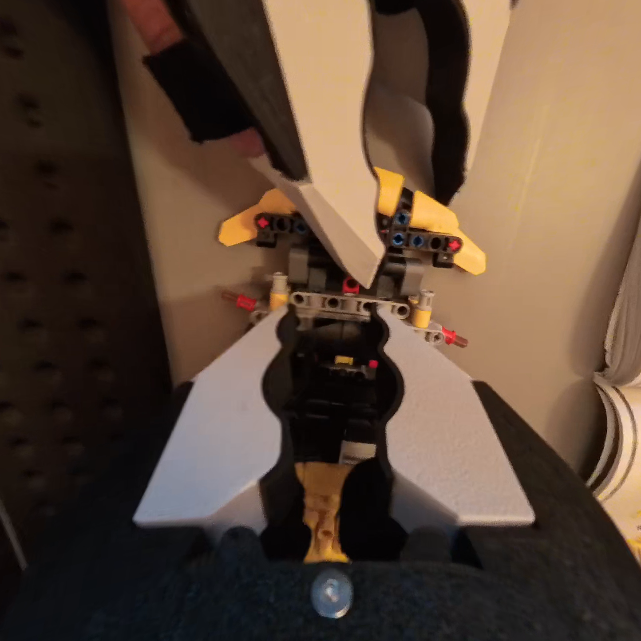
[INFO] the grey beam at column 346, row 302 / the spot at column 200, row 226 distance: 3.1 inches
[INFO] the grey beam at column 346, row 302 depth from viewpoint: 6.2 inches
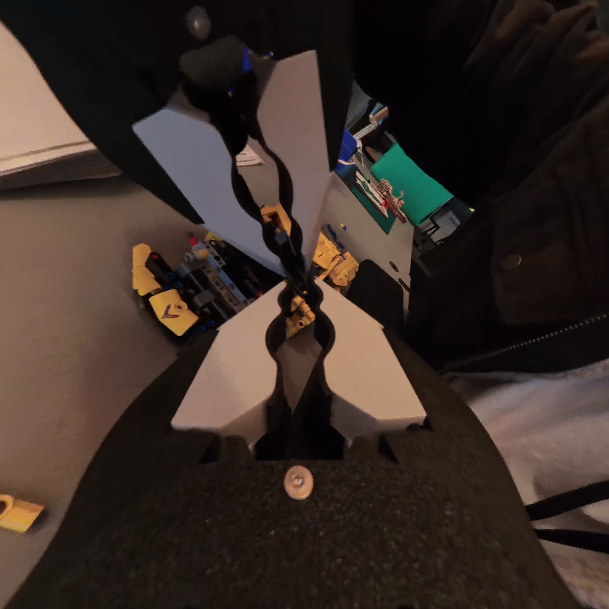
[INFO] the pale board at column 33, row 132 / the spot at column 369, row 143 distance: 108.9 inches
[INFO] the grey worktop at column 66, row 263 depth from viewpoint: 5.9 inches
